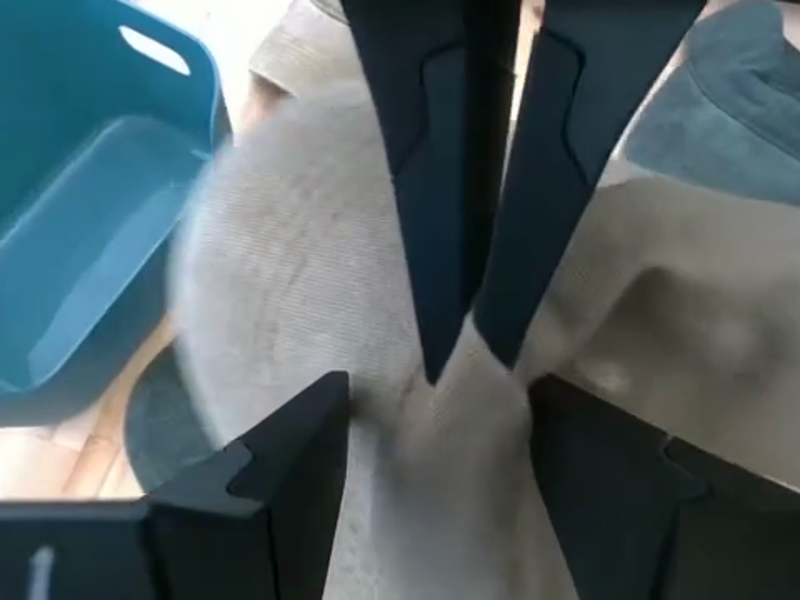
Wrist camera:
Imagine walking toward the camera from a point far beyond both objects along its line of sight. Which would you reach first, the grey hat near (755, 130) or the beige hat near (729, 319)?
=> The grey hat
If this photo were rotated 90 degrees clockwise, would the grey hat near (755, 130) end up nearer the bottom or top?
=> Bottom
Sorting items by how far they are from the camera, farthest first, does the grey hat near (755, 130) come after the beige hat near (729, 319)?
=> No
